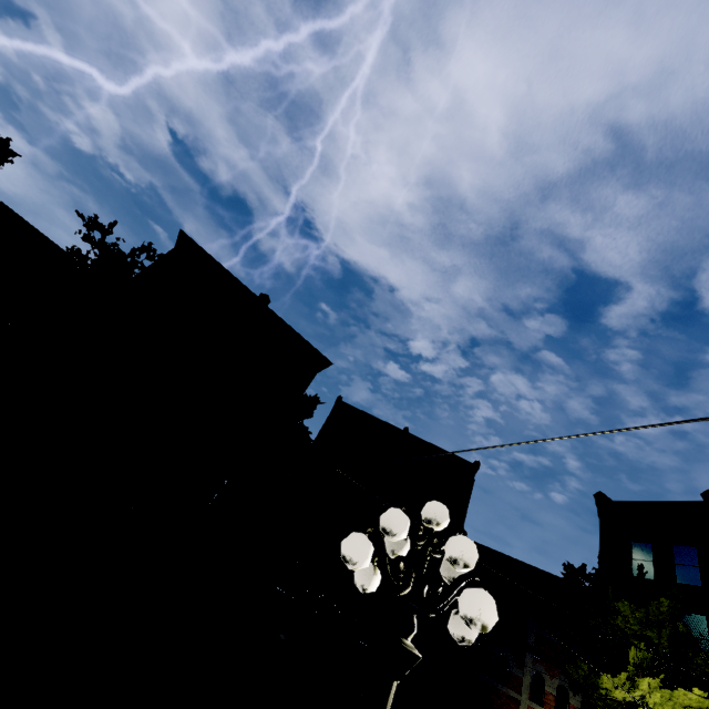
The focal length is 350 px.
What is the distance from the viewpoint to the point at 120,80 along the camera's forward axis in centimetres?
7881

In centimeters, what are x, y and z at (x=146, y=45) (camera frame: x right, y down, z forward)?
(-4662, -6924, 7956)

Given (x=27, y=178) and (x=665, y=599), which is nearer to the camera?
(x=665, y=599)

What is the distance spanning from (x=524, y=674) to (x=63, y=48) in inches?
4660

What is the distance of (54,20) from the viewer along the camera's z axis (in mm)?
71812

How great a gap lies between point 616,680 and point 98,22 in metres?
121

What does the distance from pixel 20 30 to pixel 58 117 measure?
15.1m

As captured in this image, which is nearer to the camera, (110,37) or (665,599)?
(665,599)

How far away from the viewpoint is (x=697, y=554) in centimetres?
1700

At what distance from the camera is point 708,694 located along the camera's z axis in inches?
484

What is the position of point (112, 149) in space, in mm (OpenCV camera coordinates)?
(-54582, -46339, 79938)

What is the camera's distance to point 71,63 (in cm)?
7462

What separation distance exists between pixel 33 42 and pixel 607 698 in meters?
120

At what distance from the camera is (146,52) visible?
79.8 meters

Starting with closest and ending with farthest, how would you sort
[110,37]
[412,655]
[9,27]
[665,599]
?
[412,655], [665,599], [9,27], [110,37]

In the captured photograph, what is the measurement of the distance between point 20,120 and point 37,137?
3677 millimetres

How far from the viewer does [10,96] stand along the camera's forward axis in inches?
2785

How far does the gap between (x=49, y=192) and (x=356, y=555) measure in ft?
339

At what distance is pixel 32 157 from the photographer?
240 ft

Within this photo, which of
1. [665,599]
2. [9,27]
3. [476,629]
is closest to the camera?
[476,629]

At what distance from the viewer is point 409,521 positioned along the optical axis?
2932mm

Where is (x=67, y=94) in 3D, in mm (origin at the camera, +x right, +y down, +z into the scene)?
(-60871, -55007, 75062)

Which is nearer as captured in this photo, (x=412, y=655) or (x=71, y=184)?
(x=412, y=655)
